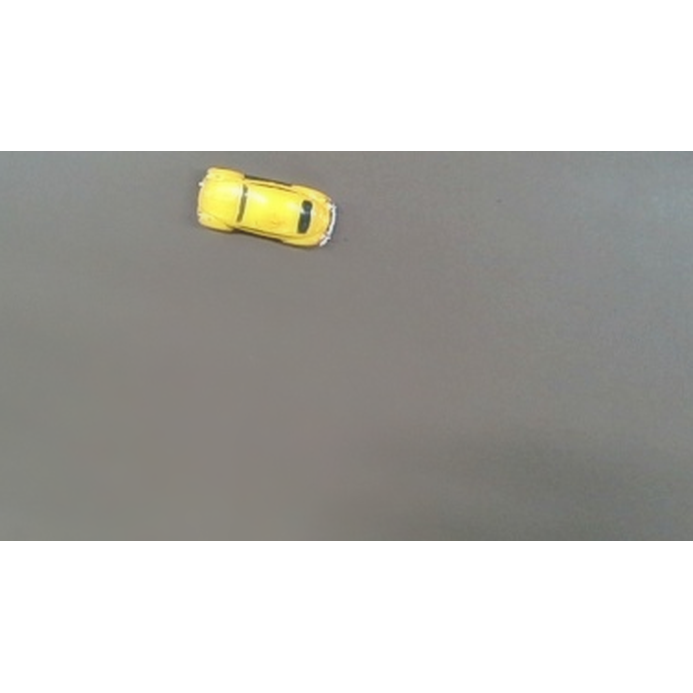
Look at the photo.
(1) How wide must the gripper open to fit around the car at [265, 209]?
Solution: Close to 44 millimeters.
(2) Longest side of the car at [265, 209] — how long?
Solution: That's around 111 millimeters.
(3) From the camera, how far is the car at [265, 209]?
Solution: Estimated at 547 millimeters.
